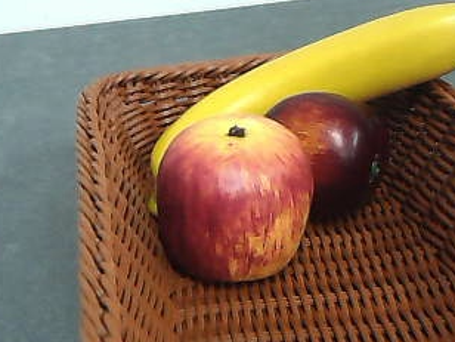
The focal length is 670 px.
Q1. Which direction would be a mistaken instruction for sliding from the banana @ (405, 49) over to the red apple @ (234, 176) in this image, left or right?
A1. right

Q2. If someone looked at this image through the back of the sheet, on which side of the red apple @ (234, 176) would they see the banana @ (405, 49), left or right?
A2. left

